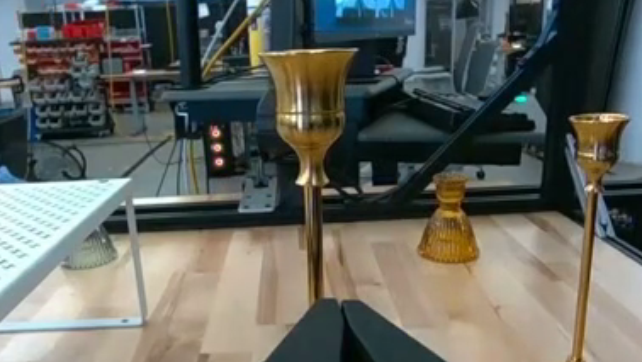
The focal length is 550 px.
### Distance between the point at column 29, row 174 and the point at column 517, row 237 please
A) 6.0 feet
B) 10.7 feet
B

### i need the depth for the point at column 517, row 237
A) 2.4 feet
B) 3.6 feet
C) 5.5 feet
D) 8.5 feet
A

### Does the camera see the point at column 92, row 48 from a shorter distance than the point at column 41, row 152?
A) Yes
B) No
B

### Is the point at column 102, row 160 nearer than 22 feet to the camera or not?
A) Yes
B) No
A

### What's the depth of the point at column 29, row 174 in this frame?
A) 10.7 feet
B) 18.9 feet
A

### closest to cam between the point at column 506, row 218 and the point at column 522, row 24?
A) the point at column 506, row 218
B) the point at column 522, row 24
A

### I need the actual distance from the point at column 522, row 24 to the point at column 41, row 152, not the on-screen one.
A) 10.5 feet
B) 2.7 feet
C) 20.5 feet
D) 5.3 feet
A

